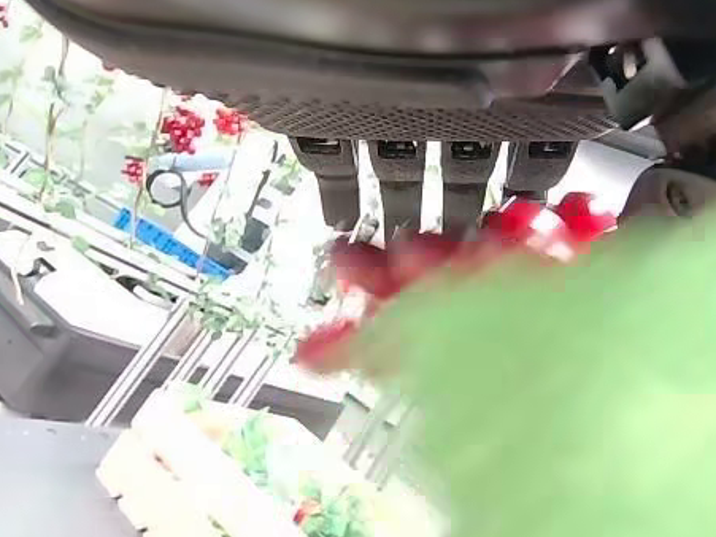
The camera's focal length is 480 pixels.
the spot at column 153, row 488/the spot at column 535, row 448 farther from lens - The spot at column 153, row 488
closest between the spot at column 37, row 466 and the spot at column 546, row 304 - The spot at column 546, row 304
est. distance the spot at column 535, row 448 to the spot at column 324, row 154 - 9 cm
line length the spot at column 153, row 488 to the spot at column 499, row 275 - 72 cm
